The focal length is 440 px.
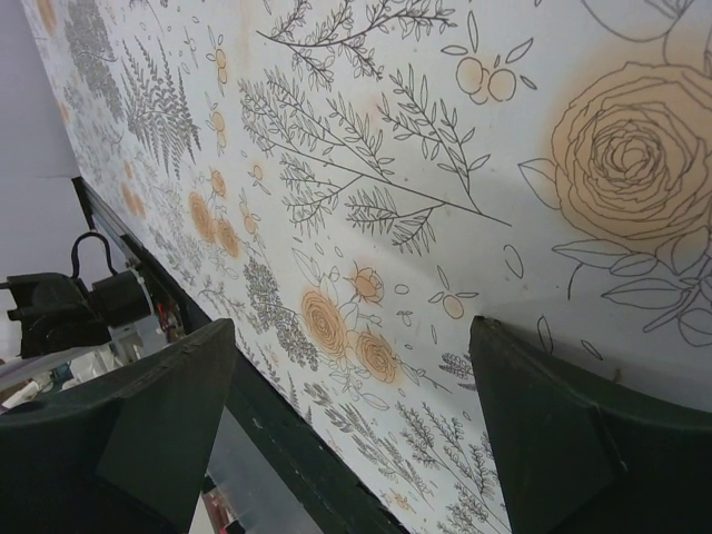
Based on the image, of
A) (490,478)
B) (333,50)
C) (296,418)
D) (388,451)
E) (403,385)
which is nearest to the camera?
(333,50)

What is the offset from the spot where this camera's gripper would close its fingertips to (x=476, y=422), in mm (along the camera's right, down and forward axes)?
(49, 40, 22)

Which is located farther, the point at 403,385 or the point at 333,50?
the point at 403,385

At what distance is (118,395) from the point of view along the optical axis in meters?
0.08

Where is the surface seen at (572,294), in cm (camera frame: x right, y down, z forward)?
(6.0, 0.6, 12.0)

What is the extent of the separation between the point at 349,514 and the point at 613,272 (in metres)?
0.28

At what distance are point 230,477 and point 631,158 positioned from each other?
69.1cm

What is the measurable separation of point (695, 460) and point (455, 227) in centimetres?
10.0

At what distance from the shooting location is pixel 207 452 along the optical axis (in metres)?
0.12

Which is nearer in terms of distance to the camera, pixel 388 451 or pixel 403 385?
pixel 403 385

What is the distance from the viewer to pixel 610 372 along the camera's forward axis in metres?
0.12

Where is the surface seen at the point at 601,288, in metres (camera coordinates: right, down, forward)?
(0.064, 0.004, 0.113)

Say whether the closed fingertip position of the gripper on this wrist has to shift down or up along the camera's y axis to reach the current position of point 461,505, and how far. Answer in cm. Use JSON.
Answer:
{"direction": "down", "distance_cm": 8.9}

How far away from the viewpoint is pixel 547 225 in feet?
0.39

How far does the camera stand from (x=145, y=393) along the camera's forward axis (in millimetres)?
86

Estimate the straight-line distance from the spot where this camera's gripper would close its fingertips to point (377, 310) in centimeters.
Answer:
4.7

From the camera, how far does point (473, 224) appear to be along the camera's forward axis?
0.450 ft

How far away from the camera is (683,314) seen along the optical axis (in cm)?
10.0

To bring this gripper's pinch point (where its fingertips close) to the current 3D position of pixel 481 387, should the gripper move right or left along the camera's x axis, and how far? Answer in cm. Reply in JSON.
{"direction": "right", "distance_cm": 4.0}

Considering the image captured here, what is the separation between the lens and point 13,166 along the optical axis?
636 mm

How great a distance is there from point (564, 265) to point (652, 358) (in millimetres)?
31

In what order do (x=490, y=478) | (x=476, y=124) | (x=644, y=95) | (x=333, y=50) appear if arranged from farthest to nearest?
1. (x=490, y=478)
2. (x=333, y=50)
3. (x=476, y=124)
4. (x=644, y=95)

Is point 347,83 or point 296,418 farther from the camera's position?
point 296,418

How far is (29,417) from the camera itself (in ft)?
0.21

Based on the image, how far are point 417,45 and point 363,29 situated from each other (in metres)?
0.02

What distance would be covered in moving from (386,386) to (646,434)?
16.0 cm

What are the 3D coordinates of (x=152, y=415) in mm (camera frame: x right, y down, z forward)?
(-42, 29, 89)
